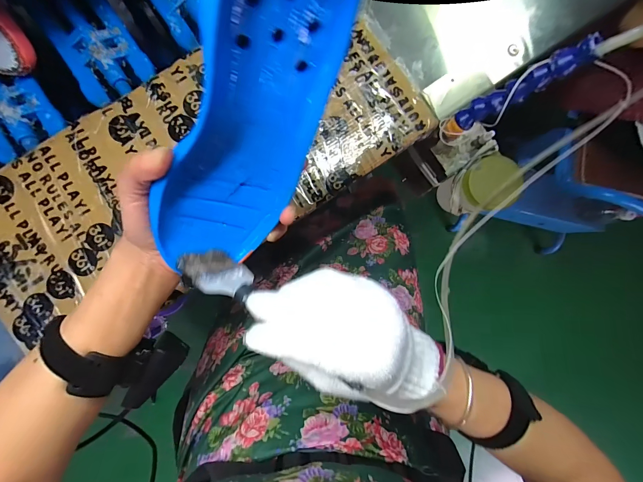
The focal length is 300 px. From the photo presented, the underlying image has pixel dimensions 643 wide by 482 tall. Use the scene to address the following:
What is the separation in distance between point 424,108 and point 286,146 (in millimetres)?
250

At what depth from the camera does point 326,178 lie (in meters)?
0.371

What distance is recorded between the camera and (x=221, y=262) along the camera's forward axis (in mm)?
247

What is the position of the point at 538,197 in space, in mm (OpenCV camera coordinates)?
(640, -129, 880)

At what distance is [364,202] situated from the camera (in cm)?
58.6

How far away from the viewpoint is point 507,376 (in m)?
0.288

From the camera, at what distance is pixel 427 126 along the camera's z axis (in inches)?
14.89

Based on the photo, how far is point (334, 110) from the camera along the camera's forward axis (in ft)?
1.229

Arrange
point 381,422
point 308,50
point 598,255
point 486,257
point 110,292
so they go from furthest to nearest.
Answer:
point 486,257
point 598,255
point 381,422
point 110,292
point 308,50

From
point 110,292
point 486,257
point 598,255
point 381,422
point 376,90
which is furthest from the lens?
point 486,257

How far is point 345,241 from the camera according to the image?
52.6 cm

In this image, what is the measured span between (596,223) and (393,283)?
87.5cm

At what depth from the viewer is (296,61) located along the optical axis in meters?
0.174

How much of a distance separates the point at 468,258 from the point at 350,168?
1269mm

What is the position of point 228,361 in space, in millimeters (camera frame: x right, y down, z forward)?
(-123, 159, 394)

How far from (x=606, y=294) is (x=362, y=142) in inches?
40.18

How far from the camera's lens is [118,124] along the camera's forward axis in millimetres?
364

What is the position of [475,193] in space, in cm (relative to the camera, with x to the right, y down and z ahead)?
(21.0, -6.5, 40.7)

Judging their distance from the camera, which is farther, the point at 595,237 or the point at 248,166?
the point at 595,237

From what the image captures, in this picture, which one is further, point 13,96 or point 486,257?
point 486,257

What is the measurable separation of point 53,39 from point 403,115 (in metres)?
0.475

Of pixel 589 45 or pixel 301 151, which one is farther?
pixel 589 45

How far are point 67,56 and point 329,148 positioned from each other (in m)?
0.371
